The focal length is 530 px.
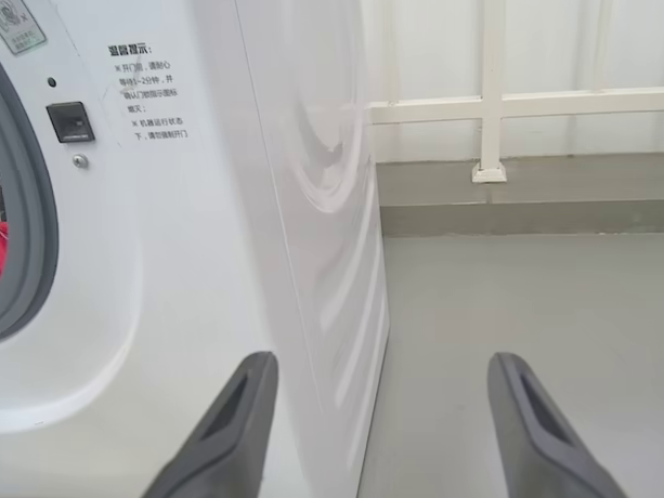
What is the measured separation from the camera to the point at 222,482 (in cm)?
7.6

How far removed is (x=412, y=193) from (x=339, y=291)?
74.1 cm

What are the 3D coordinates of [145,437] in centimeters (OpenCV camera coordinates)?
(-15.1, 15.3, 42.0)

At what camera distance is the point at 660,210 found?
1.038 metres

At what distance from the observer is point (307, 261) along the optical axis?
416 mm

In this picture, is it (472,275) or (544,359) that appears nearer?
(544,359)

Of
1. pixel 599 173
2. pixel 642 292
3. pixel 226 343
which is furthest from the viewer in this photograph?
pixel 599 173

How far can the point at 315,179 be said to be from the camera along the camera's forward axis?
446 millimetres

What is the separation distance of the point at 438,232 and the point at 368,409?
1.955 ft

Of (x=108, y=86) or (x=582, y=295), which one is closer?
(x=108, y=86)

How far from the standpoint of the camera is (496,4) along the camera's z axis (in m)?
1.090

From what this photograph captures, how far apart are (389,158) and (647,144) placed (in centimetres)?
60.8

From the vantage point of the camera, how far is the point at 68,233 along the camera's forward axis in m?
0.362

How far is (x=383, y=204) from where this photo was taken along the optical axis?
1187 millimetres

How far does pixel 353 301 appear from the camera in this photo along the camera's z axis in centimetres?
58.7

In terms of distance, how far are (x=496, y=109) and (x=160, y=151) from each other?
3.346ft

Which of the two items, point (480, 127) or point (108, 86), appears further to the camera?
point (480, 127)

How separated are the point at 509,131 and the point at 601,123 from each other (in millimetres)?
208

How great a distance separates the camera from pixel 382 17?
1186 mm

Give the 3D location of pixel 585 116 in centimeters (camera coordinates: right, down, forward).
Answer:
(58.6, -30.6, 124.2)

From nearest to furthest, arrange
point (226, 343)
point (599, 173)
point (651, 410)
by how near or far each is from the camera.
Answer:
1. point (226, 343)
2. point (651, 410)
3. point (599, 173)

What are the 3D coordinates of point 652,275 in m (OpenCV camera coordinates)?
(0.581, 0.046, 0.926)

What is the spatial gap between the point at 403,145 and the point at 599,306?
65.0 centimetres
